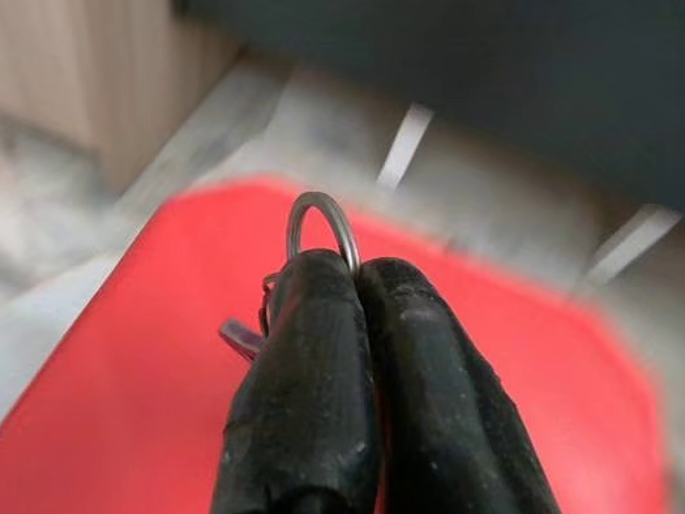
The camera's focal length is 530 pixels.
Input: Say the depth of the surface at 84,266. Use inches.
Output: 28.1
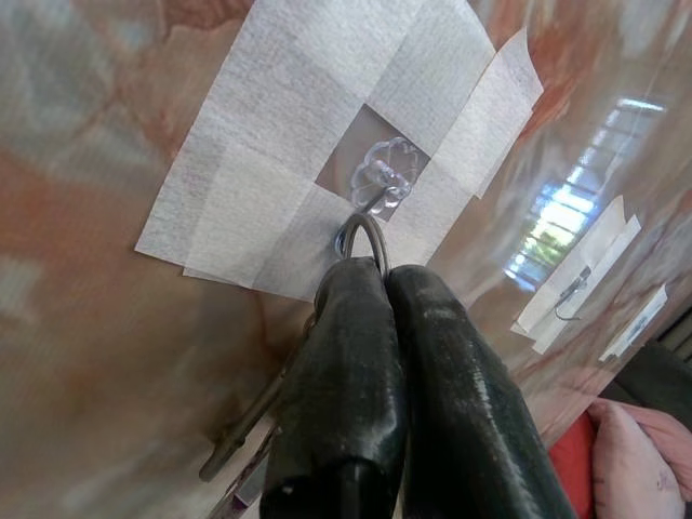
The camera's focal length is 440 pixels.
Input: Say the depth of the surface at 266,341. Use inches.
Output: 4.8
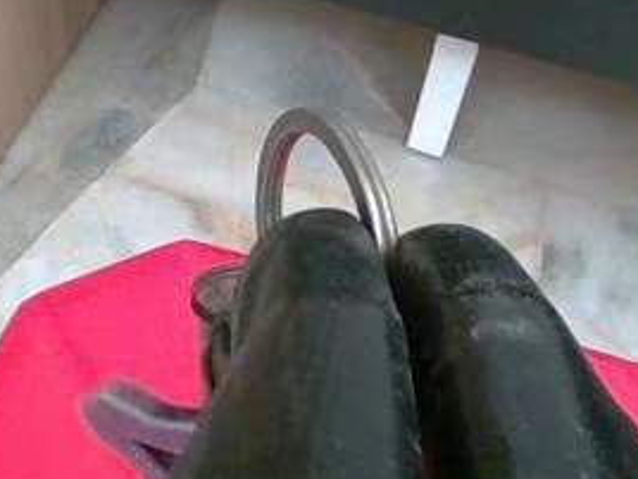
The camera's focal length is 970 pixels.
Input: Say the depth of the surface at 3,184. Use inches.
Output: 33.7
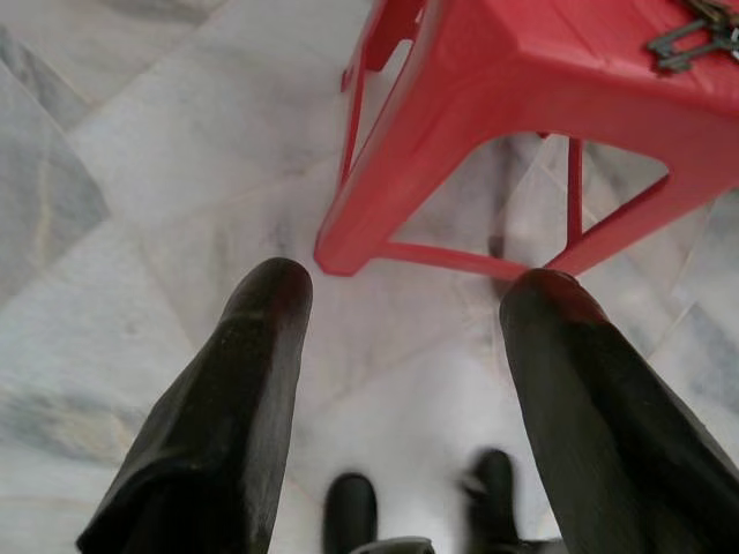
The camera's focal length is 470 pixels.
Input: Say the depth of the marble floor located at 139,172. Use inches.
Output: 25.6
